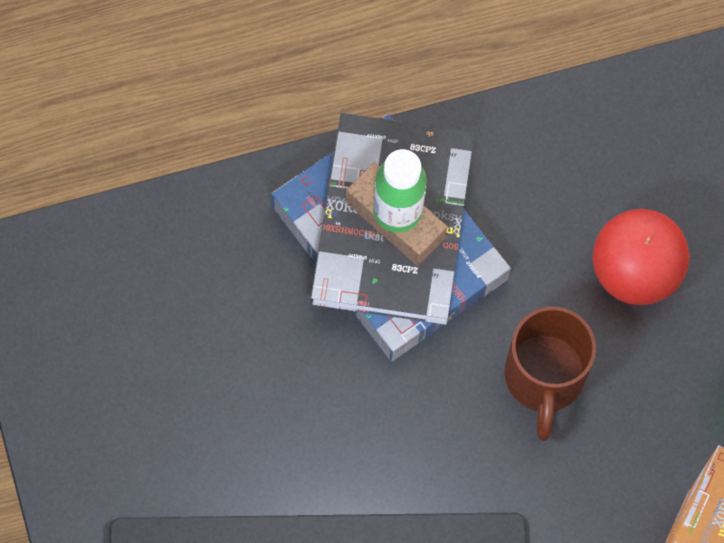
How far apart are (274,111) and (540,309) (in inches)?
45.82

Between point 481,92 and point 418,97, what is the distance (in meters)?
0.97

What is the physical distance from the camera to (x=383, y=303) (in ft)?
7.28

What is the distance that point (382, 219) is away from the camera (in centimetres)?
219.0

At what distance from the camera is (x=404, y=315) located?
7.328 feet

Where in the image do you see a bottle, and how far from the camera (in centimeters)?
(399, 192), 212.7 centimeters

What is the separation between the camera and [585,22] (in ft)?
11.00

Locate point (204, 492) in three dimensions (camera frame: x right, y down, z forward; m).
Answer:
(-0.137, 0.191, 2.218)

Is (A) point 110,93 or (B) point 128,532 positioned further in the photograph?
(A) point 110,93

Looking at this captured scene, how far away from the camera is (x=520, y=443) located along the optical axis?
7.345 feet

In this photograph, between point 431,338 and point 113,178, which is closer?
point 431,338

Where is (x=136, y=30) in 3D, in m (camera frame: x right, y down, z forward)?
(-0.293, -0.313, 3.331)

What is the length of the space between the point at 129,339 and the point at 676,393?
484mm

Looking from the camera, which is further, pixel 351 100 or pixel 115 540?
pixel 351 100

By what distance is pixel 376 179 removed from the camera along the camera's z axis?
2.14m

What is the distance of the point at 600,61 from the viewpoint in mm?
2354

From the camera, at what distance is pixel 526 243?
7.535ft

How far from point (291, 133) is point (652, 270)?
114.2 centimetres
